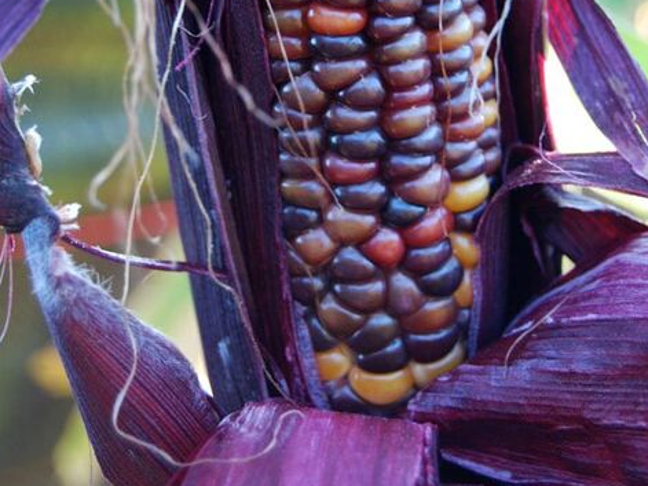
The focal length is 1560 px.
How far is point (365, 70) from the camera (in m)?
0.245
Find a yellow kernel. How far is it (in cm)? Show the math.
Pixel: (381, 386)
Opposite edges: (350, 384), (413, 386)
Span in pixels = sqrt((413 - 350)**2 + (386 - 384)**2) = 63 px
Physical span ~ 1.0 cm
Depth = focal length * physical span / span in pixels = 1560 * 1.0 / 63 = 24.8 cm
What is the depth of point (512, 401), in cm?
24.2
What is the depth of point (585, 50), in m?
0.268
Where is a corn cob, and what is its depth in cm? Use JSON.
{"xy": [374, 18], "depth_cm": 24.4}
